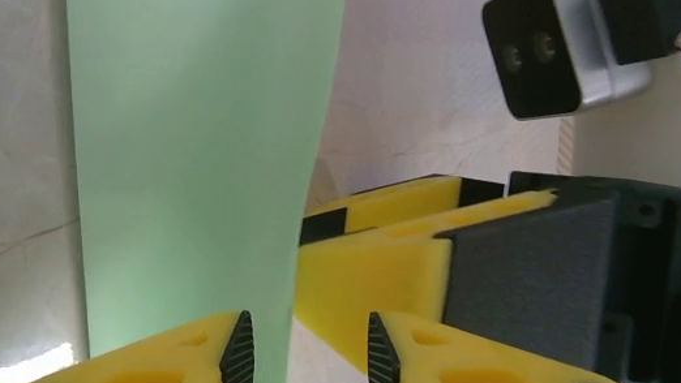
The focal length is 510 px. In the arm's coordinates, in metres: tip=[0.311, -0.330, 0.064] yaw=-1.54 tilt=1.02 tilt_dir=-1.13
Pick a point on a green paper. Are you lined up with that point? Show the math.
Green paper: pixel (204, 56)
Spot straight below the gripper: (143, 285)
Offset right in the picture ≈ 0.020 m
Offset up in the picture ≈ 0.052 m
Picture right, in the arm's axes = (cos(yaw), sin(yaw)) = (cos(-1.54), sin(-1.54)) = (0.031, -1.000)
Picture up, in the arm's axes = (-sin(yaw), cos(yaw)) = (1.000, 0.031)
Move = offset right × picture right + offset up × picture up = 0.020 × (0.031, -1.000) + 0.052 × (1.000, 0.031) = (0.053, -0.018) m
Goal = tip + move = (0.311, -0.330) + (0.053, -0.018) = (0.364, -0.348) m
Length of the move = √(0.053² + (-0.018)²) = 0.056 m
Lined up (within 0.02 m)? 0.056 ≥ 0.02, so no
